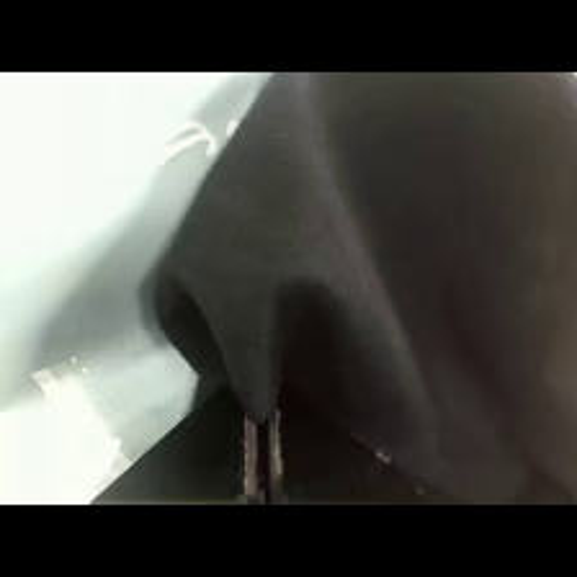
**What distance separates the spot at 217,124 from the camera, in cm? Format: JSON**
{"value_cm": 14.2}

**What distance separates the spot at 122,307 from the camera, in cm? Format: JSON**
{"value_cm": 14.6}

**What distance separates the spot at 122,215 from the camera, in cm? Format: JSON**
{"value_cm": 13.3}

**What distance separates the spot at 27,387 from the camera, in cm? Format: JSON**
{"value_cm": 13.6}

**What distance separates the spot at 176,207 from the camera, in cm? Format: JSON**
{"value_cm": 14.4}

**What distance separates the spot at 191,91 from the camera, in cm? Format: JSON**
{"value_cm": 13.3}

